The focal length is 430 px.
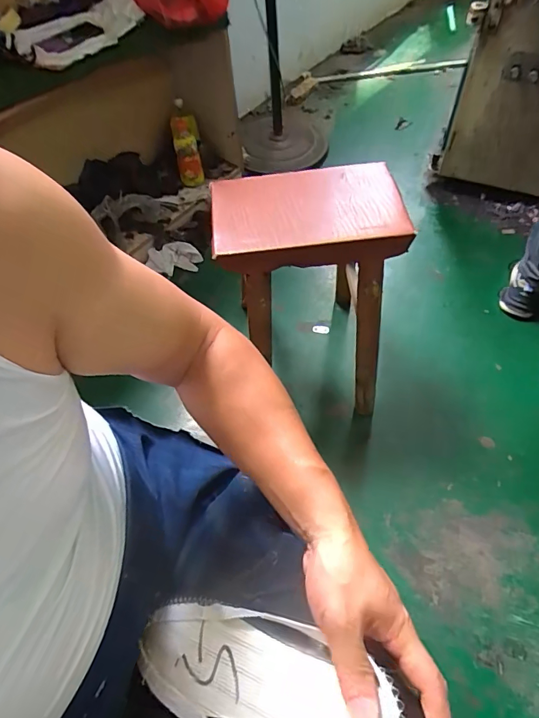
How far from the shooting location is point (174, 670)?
367mm

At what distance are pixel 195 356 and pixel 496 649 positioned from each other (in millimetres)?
902

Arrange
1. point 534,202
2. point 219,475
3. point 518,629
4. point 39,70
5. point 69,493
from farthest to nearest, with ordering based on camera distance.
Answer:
point 534,202 > point 39,70 > point 518,629 > point 219,475 > point 69,493

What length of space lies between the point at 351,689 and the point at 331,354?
0.992m

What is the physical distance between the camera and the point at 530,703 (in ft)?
2.651

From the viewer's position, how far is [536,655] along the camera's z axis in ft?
2.758

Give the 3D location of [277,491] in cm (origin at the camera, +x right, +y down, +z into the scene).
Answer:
(0.7, 11.2, 36.4)

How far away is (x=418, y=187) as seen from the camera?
1.719m

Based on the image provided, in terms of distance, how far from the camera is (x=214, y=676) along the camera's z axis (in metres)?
0.343

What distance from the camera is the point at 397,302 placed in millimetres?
1374

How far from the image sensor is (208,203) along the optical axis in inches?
63.56

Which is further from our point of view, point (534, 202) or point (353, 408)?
point (534, 202)

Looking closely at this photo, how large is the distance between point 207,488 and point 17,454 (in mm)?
263

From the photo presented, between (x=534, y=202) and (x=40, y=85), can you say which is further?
(x=534, y=202)

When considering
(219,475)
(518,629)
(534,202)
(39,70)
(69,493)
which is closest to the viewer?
(69,493)

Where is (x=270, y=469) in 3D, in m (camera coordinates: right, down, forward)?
(0.001, 0.094, 0.363)

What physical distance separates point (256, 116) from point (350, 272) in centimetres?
132.2

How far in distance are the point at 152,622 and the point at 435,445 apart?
865 mm

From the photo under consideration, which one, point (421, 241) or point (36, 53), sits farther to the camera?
point (421, 241)

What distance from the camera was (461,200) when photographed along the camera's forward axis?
5.236 feet

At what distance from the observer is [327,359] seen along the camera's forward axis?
1.240 meters

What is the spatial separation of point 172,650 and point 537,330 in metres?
1.266

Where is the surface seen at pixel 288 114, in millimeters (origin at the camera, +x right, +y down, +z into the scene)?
(94, -1196, 2098)
